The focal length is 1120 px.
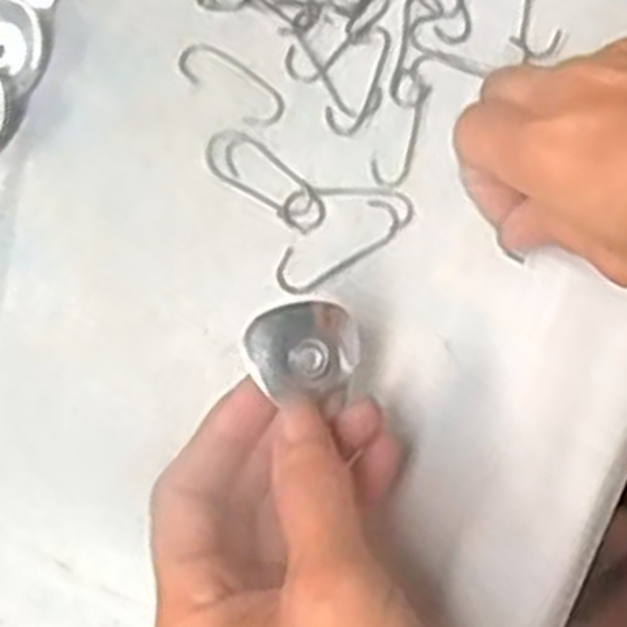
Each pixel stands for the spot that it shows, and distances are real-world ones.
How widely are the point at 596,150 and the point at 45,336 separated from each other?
0.190 m

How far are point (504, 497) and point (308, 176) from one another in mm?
124

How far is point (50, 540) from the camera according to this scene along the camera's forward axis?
0.362m

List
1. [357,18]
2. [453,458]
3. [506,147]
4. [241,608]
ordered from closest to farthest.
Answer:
[241,608] → [506,147] → [453,458] → [357,18]

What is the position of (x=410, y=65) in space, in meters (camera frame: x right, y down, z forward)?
(0.034, -0.086, 0.381)

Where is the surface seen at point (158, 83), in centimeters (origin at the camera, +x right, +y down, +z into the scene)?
(-5.4, -8.0, 39.1)

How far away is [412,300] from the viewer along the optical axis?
1.192 feet

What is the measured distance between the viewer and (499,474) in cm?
34.4

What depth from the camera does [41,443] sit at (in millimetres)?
368

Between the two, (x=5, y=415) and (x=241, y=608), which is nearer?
(x=241, y=608)

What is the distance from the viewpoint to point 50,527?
362 millimetres

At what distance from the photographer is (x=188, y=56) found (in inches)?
15.44

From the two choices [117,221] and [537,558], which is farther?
[117,221]

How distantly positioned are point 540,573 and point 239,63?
0.198m

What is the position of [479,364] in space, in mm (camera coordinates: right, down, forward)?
(53, 16, 353)

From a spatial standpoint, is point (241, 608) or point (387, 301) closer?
point (241, 608)

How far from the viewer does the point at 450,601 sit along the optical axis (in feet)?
1.101

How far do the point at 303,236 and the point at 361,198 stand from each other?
0.023 metres

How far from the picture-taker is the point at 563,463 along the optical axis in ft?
1.128

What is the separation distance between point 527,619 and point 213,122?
0.631 ft

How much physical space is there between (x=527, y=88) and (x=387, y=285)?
8.2 cm

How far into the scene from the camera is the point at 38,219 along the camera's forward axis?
1.252 ft

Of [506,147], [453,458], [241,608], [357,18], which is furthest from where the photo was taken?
[357,18]
